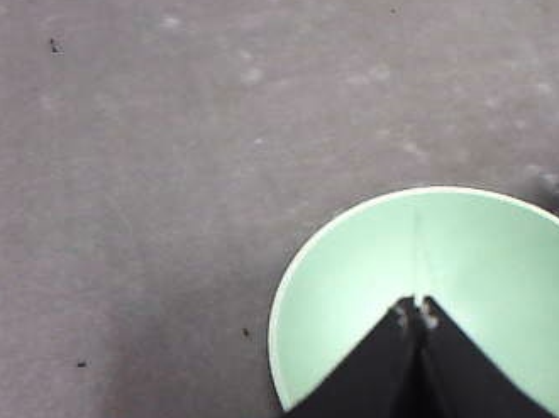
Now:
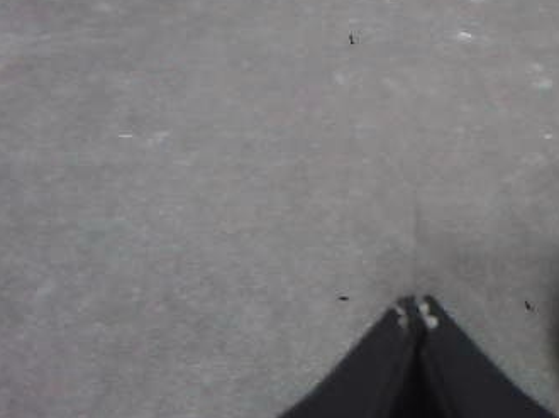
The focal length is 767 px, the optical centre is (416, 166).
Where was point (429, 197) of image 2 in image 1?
[152, 234]
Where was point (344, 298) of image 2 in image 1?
[82, 365]
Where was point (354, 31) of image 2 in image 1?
[55, 33]
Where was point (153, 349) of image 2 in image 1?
out of view
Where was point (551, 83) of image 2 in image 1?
[259, 74]
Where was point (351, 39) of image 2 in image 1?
[52, 45]
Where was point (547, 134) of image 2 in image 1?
[257, 138]
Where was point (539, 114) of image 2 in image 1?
[249, 115]
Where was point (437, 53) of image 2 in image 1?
[146, 51]
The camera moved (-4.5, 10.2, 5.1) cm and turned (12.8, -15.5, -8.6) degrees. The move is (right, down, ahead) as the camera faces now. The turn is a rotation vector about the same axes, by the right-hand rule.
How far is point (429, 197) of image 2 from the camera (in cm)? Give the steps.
In image 1: (152, 234)
Lens distortion: small
Corrected for the turn = (152, 234) rotated by (-12.8, 15.5, 8.6) degrees = (344, 379)
Parallax in y = 379 - 197 = 182 px
Pixels from centre = 379 - 166 = 213 px
Depth = (focal length × move down - pixels from centre × move ahead) / parallax = (767 × 10.2 - 213 × 5.1) / 182 = (7823.4 - 1086.3) / 182 = 6737.1 / 182 = 37.0 cm
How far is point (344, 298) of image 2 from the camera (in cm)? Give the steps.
In image 1: (82, 365)
Lens distortion: small
Corrected for the turn = (82, 365) rotated by (-12.8, 15.5, 8.6) degrees = (254, 498)
Parallax in y = 498 - 298 = 200 px
Pixels from centre = 498 - 166 = 332 px
Depth = (focal length × move down - pixels from centre × move ahead) / parallax = (767 × 10.2 - 332 × 5.1) / 200 = (7823.4 - 1693.2) / 200 = 6130.2 / 200 = 30.7 cm
